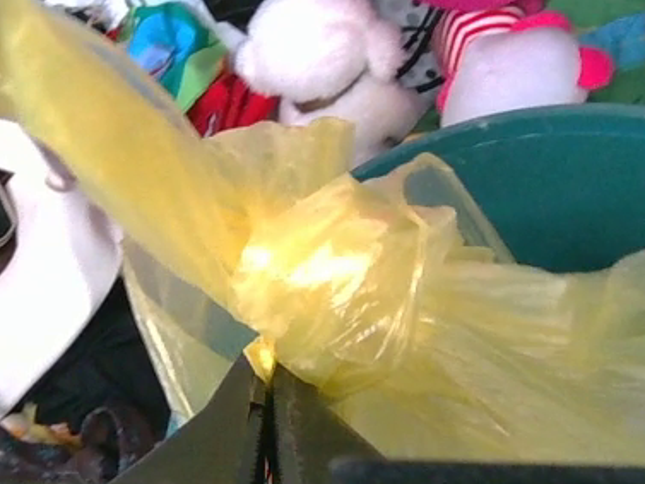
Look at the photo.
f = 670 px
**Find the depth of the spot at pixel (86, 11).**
73.3 cm.

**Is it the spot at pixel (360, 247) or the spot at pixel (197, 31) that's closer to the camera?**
The spot at pixel (360, 247).

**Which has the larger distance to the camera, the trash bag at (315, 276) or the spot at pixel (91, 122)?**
The trash bag at (315, 276).

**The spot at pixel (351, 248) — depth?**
13.3 cm.

